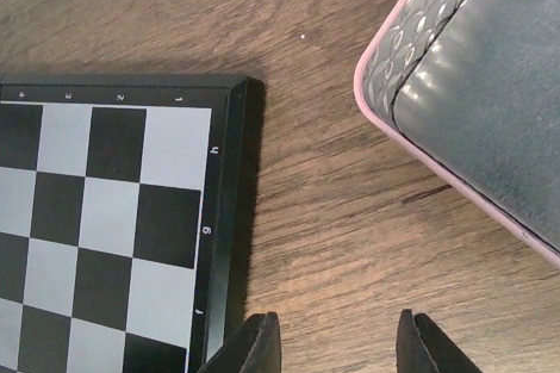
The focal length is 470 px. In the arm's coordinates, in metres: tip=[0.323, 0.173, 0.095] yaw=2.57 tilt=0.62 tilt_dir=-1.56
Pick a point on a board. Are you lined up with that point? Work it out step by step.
Board: pixel (103, 192)
Going straight down, the gripper lands at: (418, 284)
Error right in the picture ≈ -0.134 m
Error up in the picture ≈ 0.034 m
Picture right, in the arm's axes = (cos(yaw), sin(yaw)) = (cos(2.57), sin(2.57)) = (-0.841, 0.541)
Picture up, in the arm's axes = (-sin(yaw), cos(yaw)) = (-0.541, -0.841)
Move = error right × picture right + error up × picture up = -0.134 × (-0.841, 0.541) + 0.034 × (-0.541, -0.841) = (0.094, -0.101) m
New position = tip + move = (0.323, 0.173) + (0.094, -0.101) = (0.417, 0.072) m
Distance to move = √(0.094² + (-0.101)²) = 0.138 m
Lined up (within 0.02 m)? 0.138 ≥ 0.02, so no
